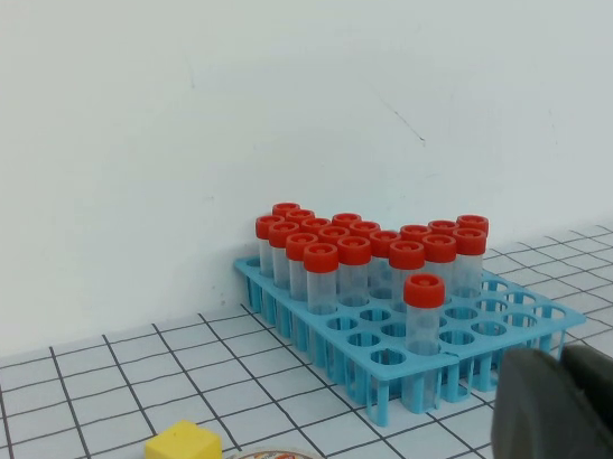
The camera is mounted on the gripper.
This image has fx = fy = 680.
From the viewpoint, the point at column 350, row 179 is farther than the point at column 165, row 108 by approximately 12 centimeters.
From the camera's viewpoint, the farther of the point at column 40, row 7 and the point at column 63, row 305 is the point at column 63, row 305.
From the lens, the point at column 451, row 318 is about 58 centimeters away.
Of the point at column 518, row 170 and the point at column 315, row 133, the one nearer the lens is the point at column 315, row 133.
